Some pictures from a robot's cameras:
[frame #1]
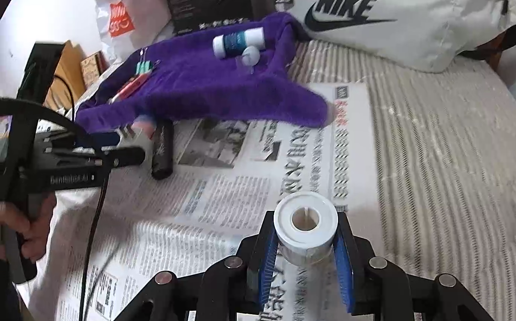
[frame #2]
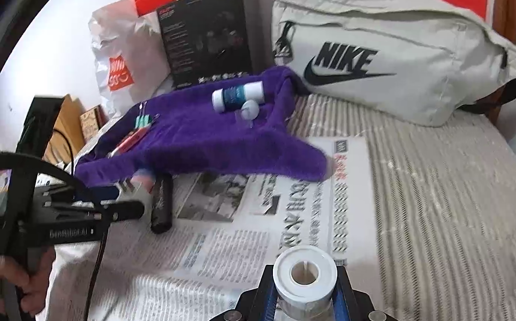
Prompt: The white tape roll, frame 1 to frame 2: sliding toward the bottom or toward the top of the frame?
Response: Toward the bottom.

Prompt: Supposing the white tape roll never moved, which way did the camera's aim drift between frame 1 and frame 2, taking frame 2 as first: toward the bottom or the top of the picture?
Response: The bottom.

